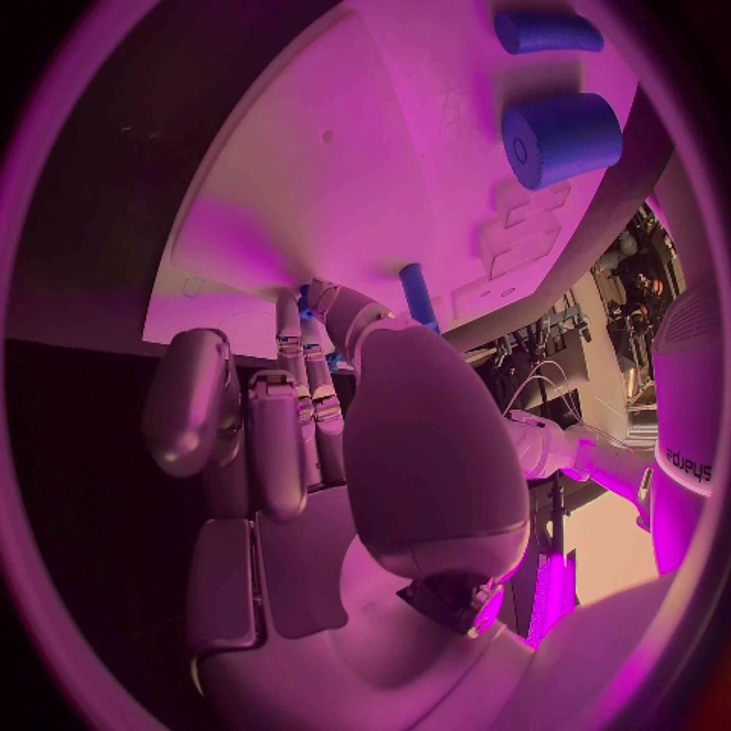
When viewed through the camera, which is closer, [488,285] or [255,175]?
[255,175]

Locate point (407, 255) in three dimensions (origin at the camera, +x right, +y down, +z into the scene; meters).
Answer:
(0.036, -0.066, 0.145)

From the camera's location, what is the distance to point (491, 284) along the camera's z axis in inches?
7.83

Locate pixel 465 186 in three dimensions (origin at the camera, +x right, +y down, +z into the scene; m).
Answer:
(0.062, -0.084, 0.095)

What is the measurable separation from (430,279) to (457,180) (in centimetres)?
9.4

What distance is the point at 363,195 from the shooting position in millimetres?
92

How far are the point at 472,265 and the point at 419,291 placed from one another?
9.4 centimetres

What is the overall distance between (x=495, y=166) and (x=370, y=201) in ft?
0.253

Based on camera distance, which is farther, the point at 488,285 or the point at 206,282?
the point at 488,285

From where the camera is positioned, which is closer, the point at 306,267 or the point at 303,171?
the point at 303,171

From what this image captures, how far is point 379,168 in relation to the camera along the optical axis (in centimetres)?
8.0

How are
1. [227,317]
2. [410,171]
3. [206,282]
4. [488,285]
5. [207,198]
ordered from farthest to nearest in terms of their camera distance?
[488,285], [227,317], [206,282], [410,171], [207,198]

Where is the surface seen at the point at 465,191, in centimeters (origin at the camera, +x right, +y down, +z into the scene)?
(6.4, -8.4, 9.8)

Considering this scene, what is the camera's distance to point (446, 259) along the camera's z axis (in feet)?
0.527

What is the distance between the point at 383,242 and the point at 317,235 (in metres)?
0.045

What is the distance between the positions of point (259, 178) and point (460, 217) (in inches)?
4.87

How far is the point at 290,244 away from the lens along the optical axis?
104 mm

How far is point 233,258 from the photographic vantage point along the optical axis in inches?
3.79

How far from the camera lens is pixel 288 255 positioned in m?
0.111

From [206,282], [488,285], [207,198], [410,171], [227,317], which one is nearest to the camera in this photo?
[207,198]

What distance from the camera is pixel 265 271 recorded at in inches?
4.52

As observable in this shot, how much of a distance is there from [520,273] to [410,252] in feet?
0.530

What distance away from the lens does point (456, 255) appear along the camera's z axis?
157 mm
